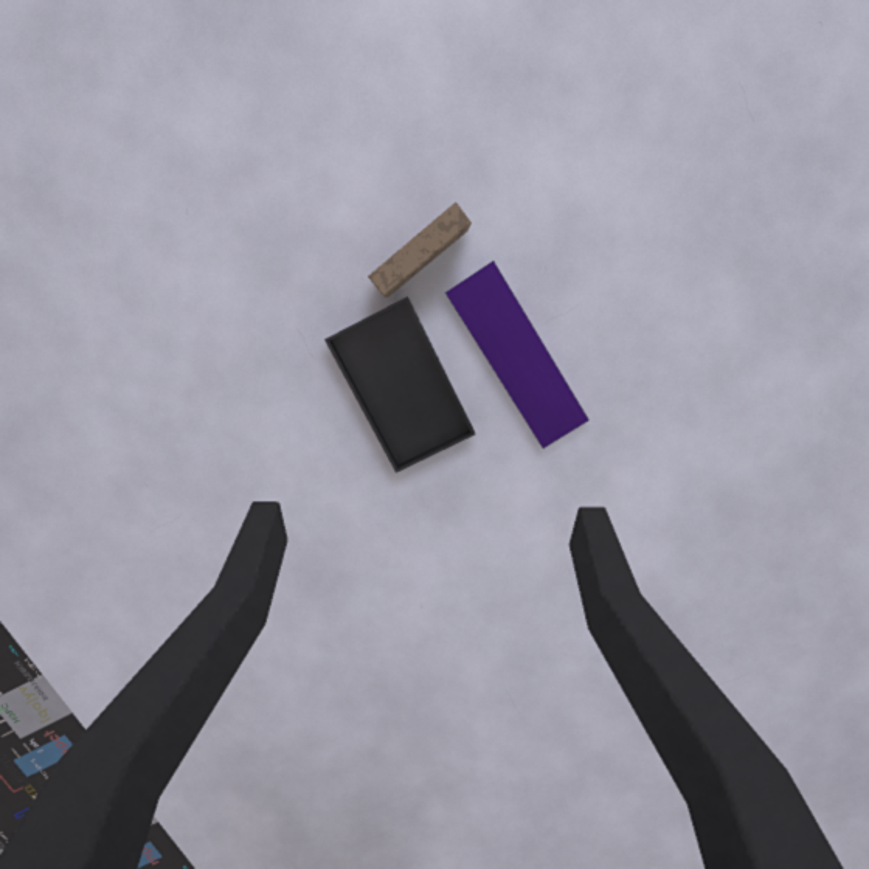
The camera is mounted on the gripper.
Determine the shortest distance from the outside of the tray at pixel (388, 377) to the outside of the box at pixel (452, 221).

4mm.

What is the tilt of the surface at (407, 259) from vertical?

89°.

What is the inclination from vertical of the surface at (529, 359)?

90°.

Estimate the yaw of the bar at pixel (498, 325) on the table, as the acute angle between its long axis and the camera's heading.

32°.

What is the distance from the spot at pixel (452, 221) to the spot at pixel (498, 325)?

65mm.

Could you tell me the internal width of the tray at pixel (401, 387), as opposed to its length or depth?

47mm.

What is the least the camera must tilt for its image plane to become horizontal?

13°.

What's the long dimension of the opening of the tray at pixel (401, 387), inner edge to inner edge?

82mm.

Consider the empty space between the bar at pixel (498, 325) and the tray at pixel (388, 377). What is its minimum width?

19mm.

